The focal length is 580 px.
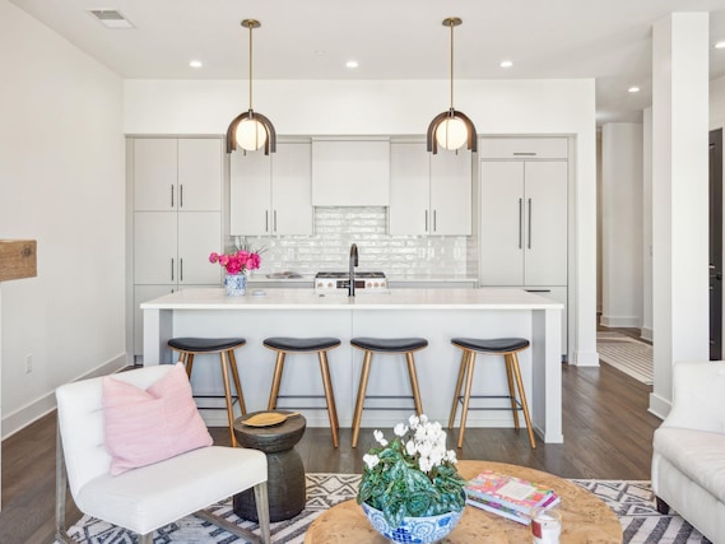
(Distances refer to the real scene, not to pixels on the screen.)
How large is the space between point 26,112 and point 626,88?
18.7 ft

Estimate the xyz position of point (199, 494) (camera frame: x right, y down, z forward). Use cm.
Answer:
(-58, 79, 205)

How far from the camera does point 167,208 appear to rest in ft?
19.1

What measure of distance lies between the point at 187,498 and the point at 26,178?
2.96 metres

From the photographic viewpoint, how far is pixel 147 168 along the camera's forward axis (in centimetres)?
580

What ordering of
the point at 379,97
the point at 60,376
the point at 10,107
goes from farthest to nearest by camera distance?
the point at 379,97 > the point at 60,376 > the point at 10,107

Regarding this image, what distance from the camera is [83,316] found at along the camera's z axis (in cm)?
482

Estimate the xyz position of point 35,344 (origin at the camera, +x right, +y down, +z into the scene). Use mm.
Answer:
(-2333, 517, 4080)

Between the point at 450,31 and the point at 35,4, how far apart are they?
9.70 feet

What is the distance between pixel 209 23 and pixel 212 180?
1824mm

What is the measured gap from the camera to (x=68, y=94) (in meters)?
4.55

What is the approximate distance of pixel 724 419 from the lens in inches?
101

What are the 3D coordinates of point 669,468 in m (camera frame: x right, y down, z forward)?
(1.34, 0.86, 2.56)

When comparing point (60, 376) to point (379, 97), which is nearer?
point (60, 376)

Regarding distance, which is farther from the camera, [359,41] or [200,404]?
[359,41]

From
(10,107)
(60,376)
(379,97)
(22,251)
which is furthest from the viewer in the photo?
(379,97)

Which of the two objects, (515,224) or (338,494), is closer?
(338,494)

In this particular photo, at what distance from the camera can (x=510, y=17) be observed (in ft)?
13.8

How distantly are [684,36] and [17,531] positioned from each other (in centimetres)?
498

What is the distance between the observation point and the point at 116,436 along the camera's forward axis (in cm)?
217

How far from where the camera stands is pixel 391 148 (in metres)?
6.08

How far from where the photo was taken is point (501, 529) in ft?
5.68

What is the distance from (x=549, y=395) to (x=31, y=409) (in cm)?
352
